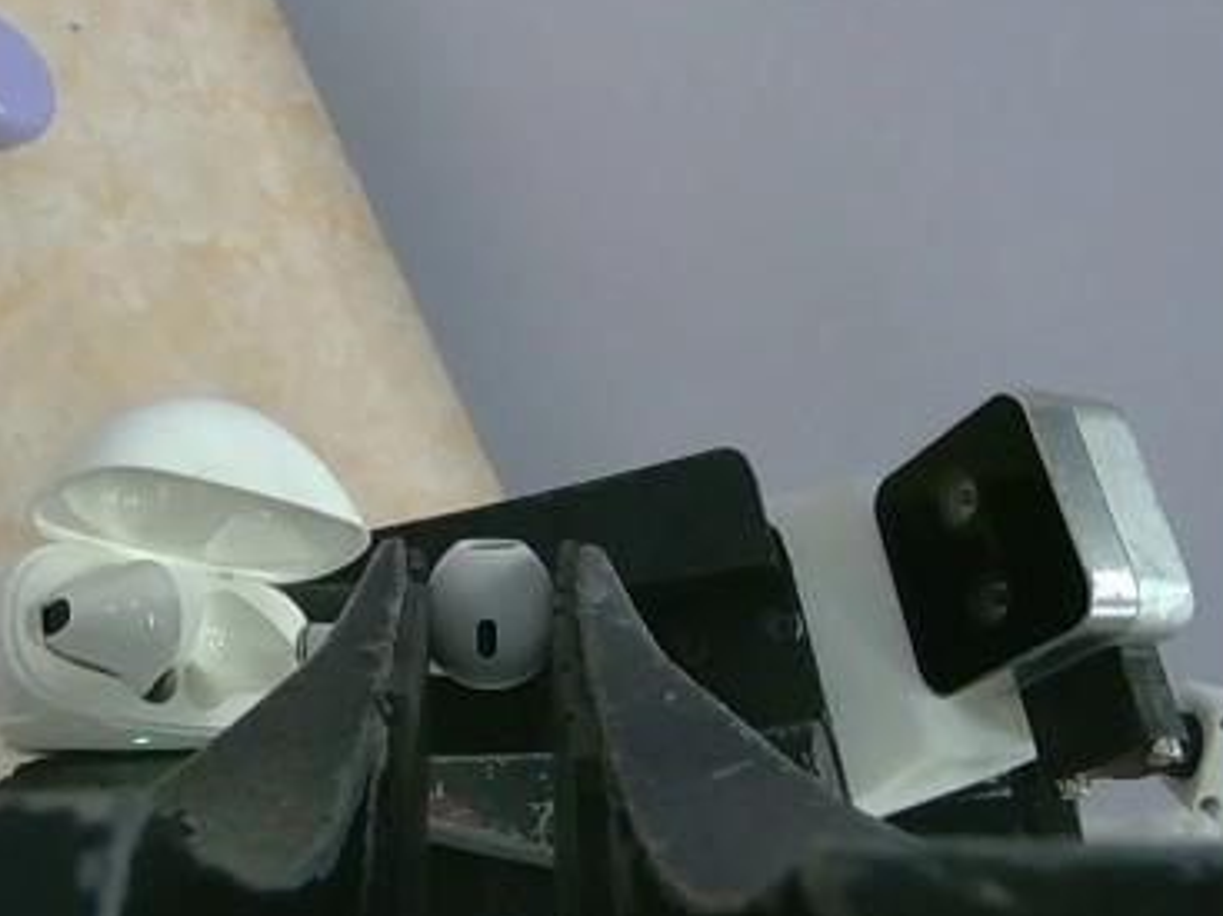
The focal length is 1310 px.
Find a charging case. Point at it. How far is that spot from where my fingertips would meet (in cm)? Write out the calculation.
Where the fingertips would meet: pixel (498, 576), depth: about 14.9 cm
Charging case: pixel (194, 487), depth: about 15.4 cm
Ahead = object depth - fingertip depth = 15.4 - 14.9 = 0.5 cm
Right of the fingertips: about -3.6 cm
Down from the fingertips: about -1.0 cm
Distance = sqrt(ahead^2 + right^2 + down^2) = sqrt(0.5^2 + (-3.6)^2 + (-1.0)^2) = 3.8 cm
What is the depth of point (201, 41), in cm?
61.0
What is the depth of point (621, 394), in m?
0.705
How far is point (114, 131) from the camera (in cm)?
52.8
